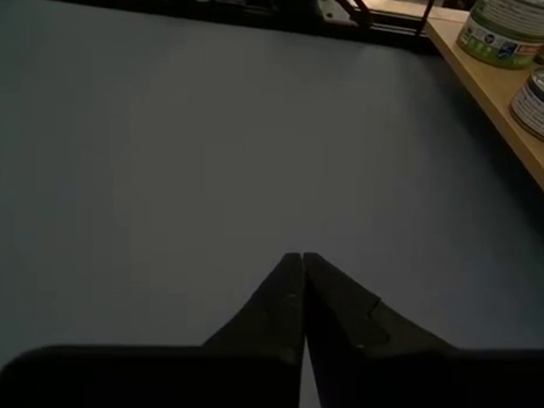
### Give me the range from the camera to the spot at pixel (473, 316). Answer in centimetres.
Its depth is about 24.7 centimetres.

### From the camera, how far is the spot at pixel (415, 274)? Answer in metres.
Depth: 0.261 metres.

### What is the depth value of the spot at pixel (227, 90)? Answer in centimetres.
That's 37.0 centimetres.

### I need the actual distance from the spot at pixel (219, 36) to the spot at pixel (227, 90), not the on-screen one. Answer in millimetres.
I get 110 millimetres.

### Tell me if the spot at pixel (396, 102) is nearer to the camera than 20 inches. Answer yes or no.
yes

